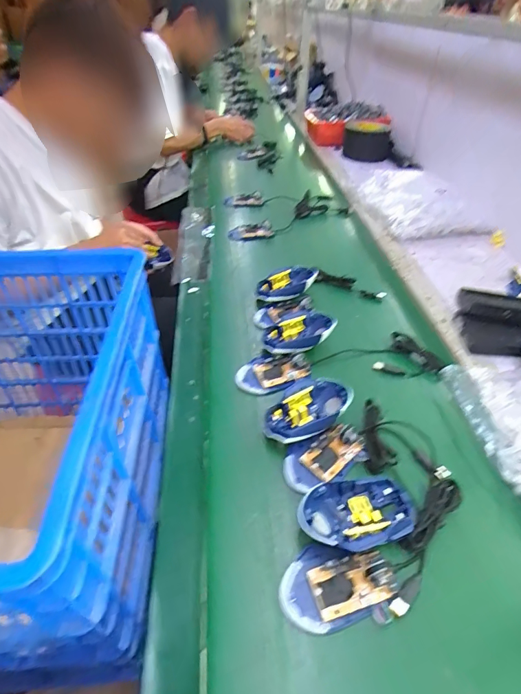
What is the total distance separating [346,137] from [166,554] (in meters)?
1.379

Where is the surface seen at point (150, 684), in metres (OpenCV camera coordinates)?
(-0.091, 0.279, 0.326)

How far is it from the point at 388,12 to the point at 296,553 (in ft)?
6.194

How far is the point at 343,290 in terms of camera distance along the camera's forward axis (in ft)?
2.504

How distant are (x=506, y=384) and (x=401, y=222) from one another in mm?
509

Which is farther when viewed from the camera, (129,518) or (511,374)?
(511,374)

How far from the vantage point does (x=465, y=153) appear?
1390 millimetres

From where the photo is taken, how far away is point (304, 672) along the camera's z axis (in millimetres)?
344

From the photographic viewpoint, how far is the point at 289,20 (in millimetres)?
2114

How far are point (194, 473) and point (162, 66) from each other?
1231 mm

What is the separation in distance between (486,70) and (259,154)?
0.793 metres

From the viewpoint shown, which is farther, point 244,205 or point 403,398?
point 244,205

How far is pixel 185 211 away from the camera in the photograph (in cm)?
103.5

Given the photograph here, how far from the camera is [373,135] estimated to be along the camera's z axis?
1310 mm

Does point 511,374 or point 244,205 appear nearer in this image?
point 511,374

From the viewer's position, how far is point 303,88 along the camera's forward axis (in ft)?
5.408

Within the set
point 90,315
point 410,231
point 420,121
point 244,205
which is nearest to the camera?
point 90,315

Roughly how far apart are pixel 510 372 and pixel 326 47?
189.5 cm

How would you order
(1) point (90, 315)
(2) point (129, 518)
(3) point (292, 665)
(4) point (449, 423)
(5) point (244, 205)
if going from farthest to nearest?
1. (5) point (244, 205)
2. (1) point (90, 315)
3. (4) point (449, 423)
4. (2) point (129, 518)
5. (3) point (292, 665)

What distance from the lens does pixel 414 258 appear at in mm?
847

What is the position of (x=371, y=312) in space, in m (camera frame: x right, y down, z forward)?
(0.203, -0.064, 0.722)

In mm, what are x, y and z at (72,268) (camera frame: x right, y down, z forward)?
(-284, -119, 597)

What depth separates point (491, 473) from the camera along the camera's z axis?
503 mm
